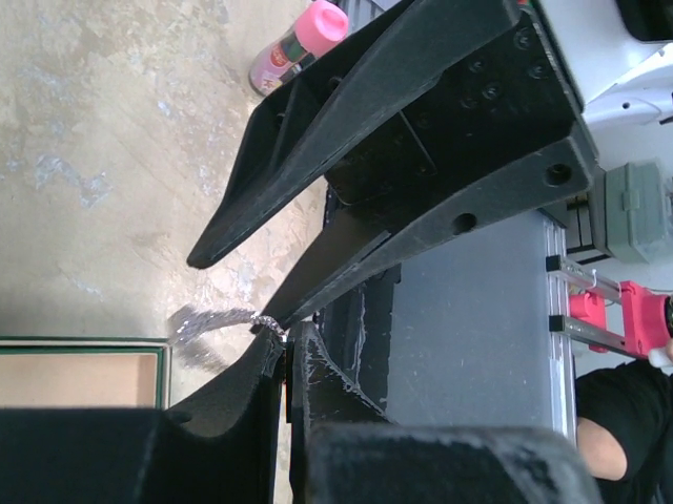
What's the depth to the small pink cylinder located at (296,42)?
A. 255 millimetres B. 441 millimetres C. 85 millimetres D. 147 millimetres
B
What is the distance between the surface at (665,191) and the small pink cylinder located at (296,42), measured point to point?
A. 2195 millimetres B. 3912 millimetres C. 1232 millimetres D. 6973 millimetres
A
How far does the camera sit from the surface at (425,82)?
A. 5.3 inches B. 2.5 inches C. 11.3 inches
A
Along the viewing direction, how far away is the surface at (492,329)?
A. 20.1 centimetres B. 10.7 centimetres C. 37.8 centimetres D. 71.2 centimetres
D
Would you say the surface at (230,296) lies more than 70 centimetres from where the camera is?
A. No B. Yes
A
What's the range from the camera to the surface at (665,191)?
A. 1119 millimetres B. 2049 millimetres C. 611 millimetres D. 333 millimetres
B
